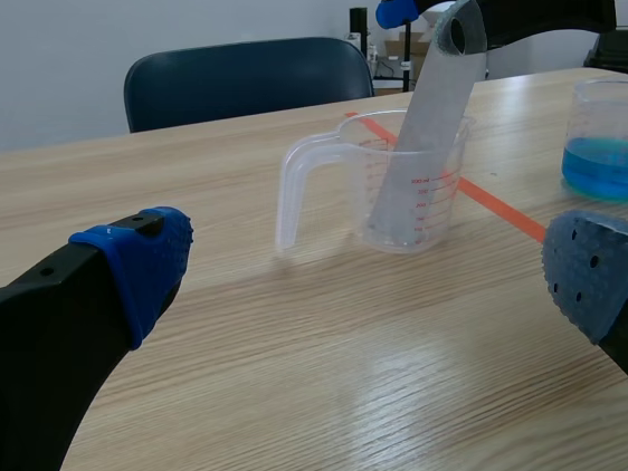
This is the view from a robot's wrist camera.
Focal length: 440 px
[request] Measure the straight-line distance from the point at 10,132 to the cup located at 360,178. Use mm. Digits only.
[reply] 1281
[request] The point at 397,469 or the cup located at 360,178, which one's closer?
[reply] point at 397,469
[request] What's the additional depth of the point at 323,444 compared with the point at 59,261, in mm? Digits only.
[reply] 115
